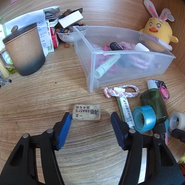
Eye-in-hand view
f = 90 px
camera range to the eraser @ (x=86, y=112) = 0.121 m
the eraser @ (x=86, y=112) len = 0.040 m
